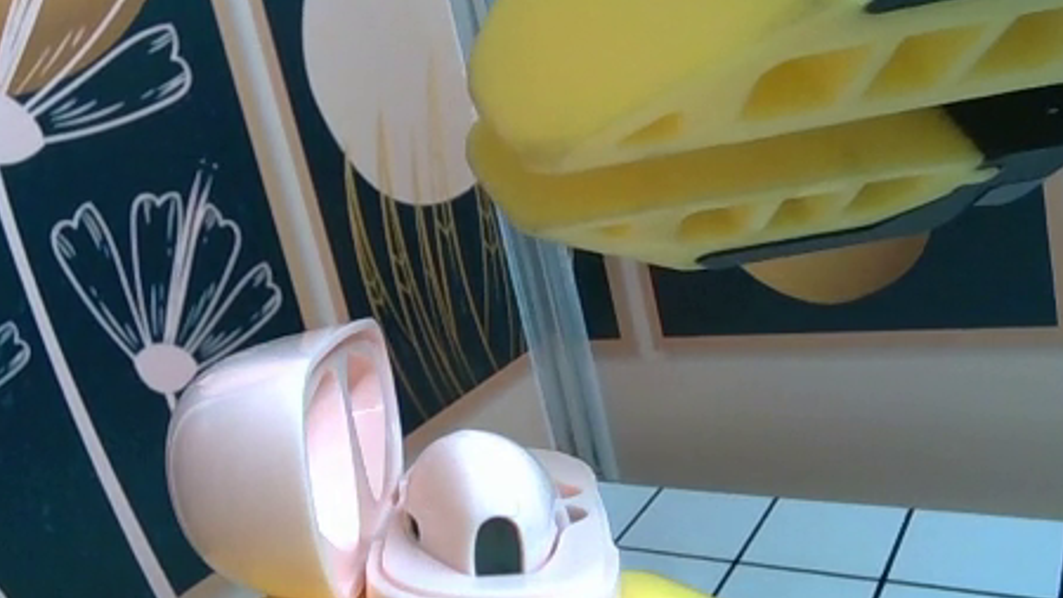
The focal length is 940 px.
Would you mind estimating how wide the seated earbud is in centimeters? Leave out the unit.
1.2
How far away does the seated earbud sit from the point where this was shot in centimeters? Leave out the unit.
6.9
